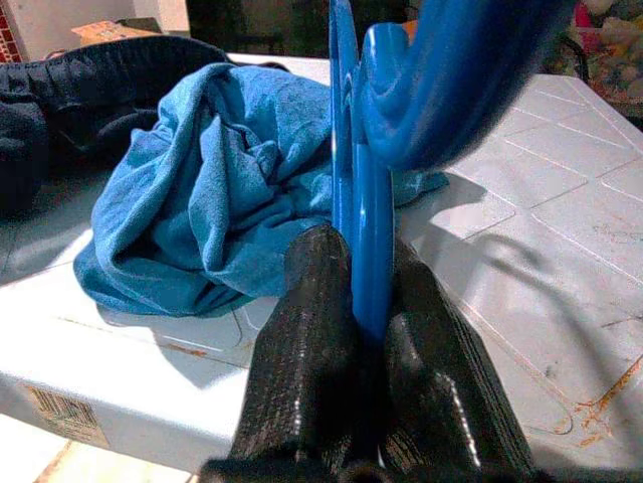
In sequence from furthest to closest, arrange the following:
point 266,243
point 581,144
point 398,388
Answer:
point 581,144 > point 266,243 > point 398,388

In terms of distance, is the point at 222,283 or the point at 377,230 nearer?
the point at 377,230

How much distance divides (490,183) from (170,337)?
10.34 inches

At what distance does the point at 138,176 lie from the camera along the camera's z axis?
20.7 centimetres

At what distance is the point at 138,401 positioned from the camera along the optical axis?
0.155 m

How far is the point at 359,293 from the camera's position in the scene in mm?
66

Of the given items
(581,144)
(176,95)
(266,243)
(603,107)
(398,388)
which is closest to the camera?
(398,388)

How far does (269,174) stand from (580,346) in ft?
0.550

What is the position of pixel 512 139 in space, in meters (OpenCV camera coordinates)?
(0.195, -0.099, 0.408)

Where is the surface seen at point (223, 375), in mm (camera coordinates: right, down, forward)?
(-38, 54, 159)

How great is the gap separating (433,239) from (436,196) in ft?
0.190

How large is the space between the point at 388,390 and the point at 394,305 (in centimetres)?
1.3

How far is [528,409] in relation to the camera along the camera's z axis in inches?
6.29

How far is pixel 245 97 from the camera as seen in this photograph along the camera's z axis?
0.225 m

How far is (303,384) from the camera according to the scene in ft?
0.179

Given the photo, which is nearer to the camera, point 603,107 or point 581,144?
point 581,144

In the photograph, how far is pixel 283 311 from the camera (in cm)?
6.5

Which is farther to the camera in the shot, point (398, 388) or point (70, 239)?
point (70, 239)

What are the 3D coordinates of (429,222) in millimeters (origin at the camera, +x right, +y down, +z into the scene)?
(72, -9, 269)

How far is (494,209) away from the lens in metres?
0.288

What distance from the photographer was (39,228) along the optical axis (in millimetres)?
245

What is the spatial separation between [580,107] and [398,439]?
0.596 m

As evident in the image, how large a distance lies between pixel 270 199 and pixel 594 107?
52.7 cm
